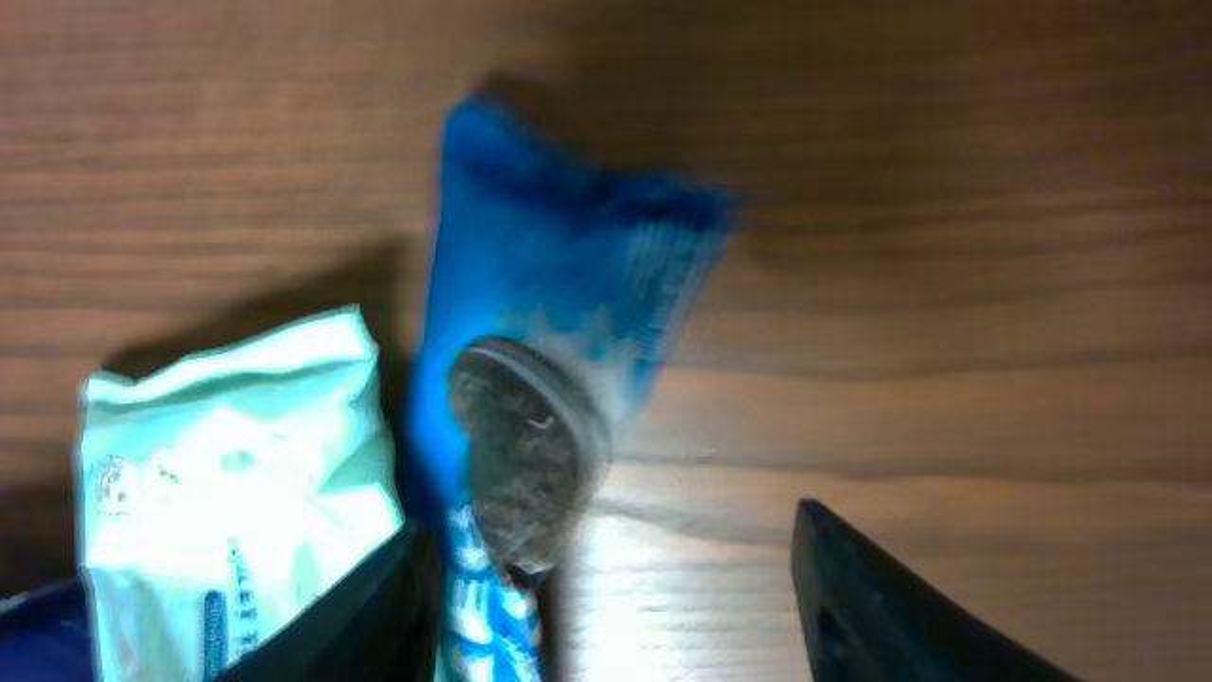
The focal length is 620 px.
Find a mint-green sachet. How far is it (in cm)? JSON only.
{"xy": [230, 476], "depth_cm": 12.7}
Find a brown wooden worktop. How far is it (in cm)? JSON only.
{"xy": [947, 228], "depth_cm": 14.2}
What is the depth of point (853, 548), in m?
0.07
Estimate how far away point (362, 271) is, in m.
0.15
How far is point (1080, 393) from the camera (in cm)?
14.9
